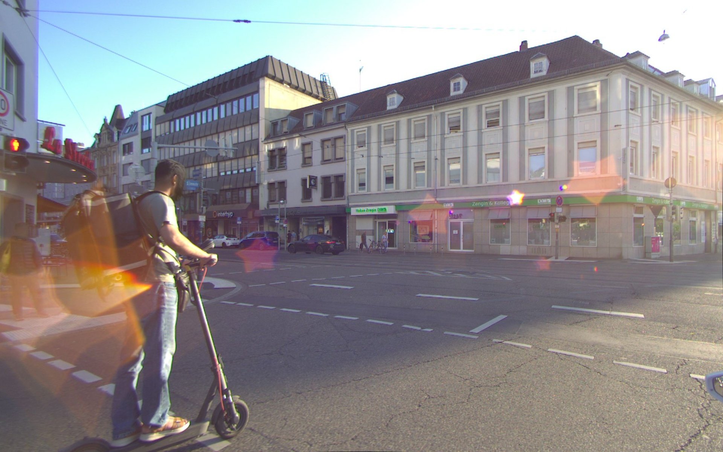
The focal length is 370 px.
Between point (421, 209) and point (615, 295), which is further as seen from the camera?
point (421, 209)

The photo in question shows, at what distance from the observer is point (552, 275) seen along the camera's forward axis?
1179cm

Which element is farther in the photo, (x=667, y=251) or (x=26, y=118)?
(x=667, y=251)

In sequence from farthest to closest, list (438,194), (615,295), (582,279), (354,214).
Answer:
(354,214) > (438,194) > (582,279) > (615,295)

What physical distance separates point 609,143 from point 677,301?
18.2 m

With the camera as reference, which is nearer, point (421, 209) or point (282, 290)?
point (282, 290)

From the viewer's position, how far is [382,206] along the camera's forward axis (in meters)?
30.9

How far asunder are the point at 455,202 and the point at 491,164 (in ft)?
11.8

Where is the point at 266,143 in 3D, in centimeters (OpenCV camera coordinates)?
(-1064, -890, 4035)

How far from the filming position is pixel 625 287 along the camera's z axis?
9.35 m

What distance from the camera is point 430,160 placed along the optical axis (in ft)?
96.0

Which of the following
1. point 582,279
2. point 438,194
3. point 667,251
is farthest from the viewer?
point 438,194

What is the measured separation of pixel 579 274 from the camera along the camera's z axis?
12233 mm

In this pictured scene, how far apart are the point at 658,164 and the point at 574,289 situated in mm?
22280

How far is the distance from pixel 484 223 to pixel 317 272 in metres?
17.4

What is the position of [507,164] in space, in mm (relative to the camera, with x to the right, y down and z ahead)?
(9981, -4313, 25922)

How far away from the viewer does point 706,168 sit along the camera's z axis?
29.6 meters

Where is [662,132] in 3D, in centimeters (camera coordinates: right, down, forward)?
(2042, -633, 2541)

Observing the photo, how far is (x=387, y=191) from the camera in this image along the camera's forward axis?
31507 mm

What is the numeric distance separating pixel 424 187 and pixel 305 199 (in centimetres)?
1300

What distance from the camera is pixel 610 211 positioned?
73.7ft

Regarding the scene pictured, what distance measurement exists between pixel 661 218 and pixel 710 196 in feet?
29.7

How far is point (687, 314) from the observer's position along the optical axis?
6.49m
